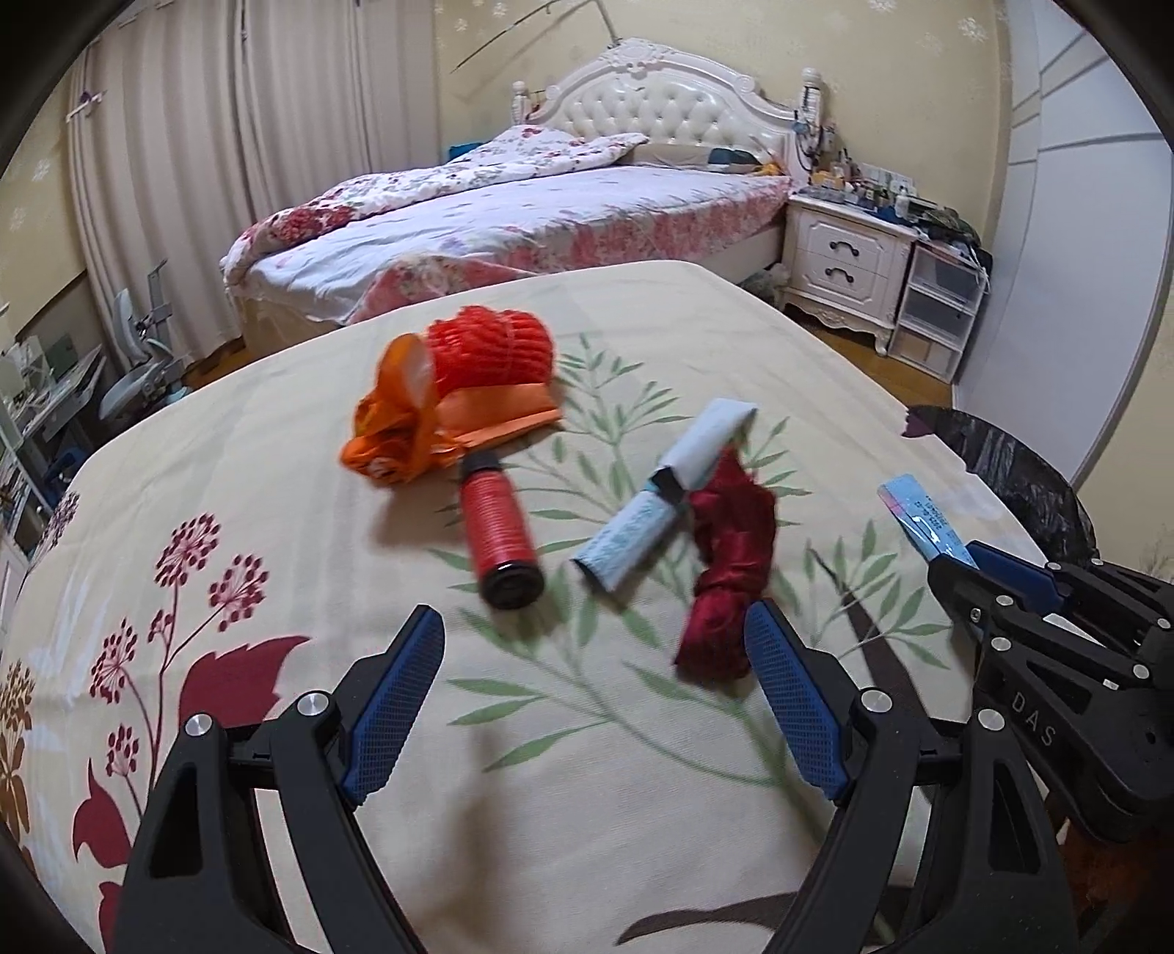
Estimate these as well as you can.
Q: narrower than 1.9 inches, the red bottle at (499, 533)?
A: Yes
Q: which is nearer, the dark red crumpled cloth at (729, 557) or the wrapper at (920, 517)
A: The dark red crumpled cloth
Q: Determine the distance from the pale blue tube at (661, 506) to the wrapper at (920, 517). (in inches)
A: 5 inches
